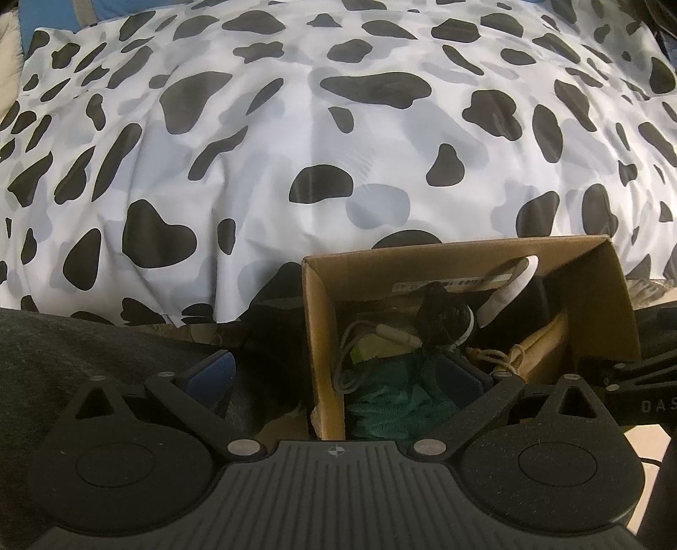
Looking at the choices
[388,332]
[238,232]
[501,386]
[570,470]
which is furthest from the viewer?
[388,332]

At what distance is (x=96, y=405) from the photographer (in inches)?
2.74

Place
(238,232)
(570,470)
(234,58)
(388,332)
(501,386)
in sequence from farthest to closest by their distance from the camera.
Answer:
1. (234,58)
2. (388,332)
3. (238,232)
4. (501,386)
5. (570,470)

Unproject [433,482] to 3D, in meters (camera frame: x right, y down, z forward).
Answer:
(0.018, 0.038, 0.048)

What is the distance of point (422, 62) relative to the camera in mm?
280

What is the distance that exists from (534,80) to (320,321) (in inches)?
15.01

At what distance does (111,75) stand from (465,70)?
472 millimetres

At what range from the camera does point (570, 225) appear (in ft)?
0.807

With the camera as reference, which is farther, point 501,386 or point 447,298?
point 447,298

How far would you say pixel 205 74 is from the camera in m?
0.270

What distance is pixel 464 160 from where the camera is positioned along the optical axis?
0.235m

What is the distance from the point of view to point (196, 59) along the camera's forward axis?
0.282 m

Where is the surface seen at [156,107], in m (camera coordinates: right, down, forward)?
(-0.184, -0.179, 0.248)

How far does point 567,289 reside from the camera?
9.76 inches

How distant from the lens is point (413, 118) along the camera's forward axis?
0.790ft

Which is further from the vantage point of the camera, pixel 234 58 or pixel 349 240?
pixel 234 58

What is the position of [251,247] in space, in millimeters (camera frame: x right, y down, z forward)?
(-65, -26, 235)

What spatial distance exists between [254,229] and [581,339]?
0.311 metres

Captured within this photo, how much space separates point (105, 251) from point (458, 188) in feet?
1.024

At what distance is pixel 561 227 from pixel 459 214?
12.0 cm

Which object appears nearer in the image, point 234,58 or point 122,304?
point 122,304

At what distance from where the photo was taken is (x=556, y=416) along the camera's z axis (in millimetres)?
61

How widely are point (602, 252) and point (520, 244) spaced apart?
10.2cm
